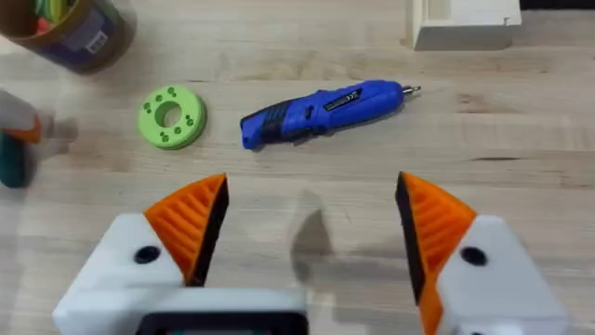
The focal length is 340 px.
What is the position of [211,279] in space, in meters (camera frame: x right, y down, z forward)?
(-0.109, 0.143, 0.413)

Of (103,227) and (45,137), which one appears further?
(45,137)

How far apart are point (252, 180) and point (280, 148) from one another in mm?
54

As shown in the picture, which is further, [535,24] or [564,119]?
[535,24]

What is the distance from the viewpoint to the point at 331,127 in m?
0.413

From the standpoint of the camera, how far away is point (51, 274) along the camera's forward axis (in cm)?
44.1

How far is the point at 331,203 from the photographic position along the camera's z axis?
1.366 feet

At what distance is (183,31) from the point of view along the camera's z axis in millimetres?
507

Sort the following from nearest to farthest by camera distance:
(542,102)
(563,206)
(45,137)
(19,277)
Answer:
(563,206) → (542,102) → (19,277) → (45,137)

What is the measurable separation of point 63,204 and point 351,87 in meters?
0.416

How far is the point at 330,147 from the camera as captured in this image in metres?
0.434

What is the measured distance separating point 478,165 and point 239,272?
12.33 inches

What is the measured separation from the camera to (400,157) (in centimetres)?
41.9

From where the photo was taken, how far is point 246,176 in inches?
17.28

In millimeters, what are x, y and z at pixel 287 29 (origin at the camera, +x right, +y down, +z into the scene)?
(-20, -189, 485)

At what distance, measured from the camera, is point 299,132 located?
41.7 cm

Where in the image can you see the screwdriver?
(320,111)

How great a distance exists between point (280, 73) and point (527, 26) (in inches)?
12.87
